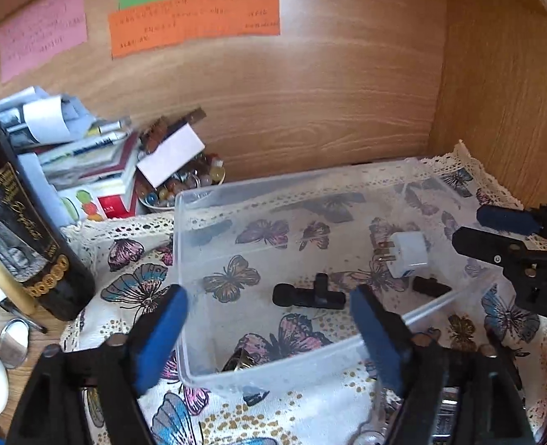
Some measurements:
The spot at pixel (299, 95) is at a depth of 32.0 centimetres.
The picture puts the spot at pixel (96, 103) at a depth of 23.7 centimetres.
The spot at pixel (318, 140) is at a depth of 37.4 centimetres.
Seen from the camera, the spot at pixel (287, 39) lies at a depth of 26.4 centimetres.
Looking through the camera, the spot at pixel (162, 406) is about 13.6 centimetres away.
